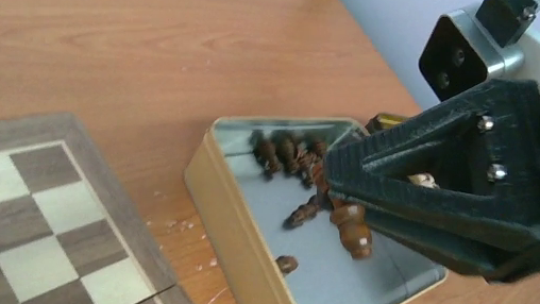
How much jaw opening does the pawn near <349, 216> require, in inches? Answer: 0.5 inches or so.
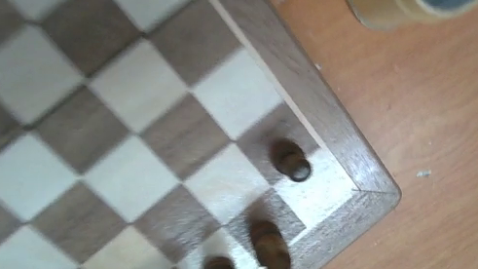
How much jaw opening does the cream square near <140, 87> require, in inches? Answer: 1.2 inches or so.
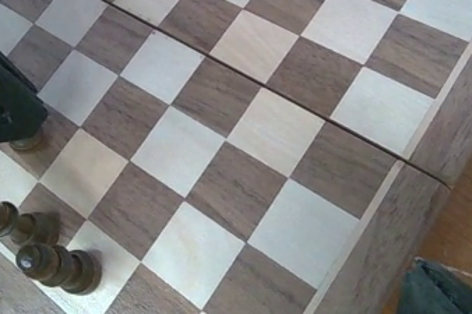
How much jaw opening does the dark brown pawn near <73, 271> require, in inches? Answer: 0.5 inches or so.
